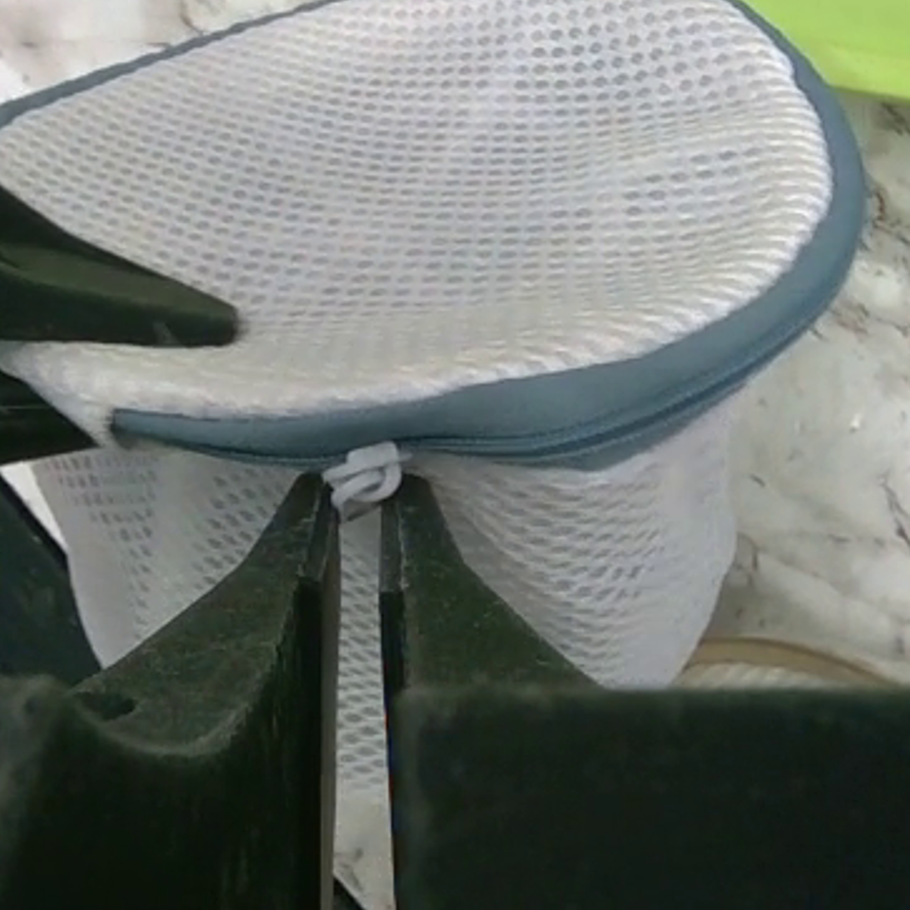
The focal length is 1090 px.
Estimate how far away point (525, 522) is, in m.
0.16
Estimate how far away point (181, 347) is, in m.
0.15
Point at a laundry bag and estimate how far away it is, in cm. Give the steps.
Position in the image: (495, 171)
Opposite edges: (61, 528), (863, 210)
Apparent size = sqrt((863 - 61)^2 + (528 - 210)^2) = 863 px
Physical size ≈ 14.3 cm
Distance = focal length * physical size / apparent size = 1090 * 14.3 / 863 = 18.1 cm
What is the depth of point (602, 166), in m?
0.18
